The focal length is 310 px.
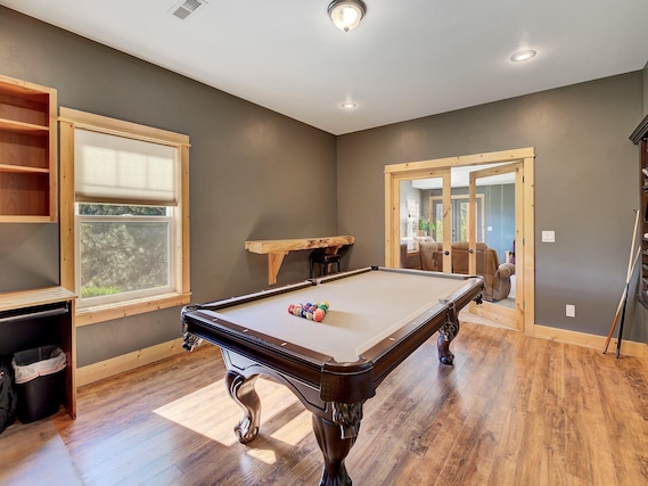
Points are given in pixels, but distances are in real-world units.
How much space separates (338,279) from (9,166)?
2.46 meters

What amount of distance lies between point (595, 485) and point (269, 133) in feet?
13.7

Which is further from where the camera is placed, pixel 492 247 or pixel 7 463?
pixel 492 247

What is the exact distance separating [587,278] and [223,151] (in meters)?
4.14

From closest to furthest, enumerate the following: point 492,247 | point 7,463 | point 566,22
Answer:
1. point 7,463
2. point 566,22
3. point 492,247

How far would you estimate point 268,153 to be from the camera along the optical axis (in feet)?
13.3

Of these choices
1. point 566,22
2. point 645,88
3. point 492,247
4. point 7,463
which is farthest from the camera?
point 492,247

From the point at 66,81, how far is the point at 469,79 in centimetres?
353

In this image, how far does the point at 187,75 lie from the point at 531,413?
4084 mm

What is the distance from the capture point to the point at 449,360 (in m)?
2.80

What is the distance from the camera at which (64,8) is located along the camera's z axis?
2.24m

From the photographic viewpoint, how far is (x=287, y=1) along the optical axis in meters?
2.09

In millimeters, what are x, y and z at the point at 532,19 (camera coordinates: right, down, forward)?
(1513, -1617, 2180)

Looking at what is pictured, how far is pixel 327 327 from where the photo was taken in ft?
5.46

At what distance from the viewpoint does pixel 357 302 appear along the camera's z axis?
2174 mm

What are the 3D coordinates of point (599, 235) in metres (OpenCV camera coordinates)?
(2.84, -0.08, 3.06)

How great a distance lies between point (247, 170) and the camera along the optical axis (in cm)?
378

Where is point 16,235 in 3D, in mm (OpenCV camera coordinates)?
(-2160, -56, 2313)

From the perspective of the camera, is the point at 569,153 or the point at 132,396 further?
the point at 569,153

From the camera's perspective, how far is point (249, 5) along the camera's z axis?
213 centimetres

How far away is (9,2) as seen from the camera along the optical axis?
86.6 inches

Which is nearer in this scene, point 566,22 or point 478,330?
point 566,22

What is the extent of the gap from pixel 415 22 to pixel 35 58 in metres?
2.76
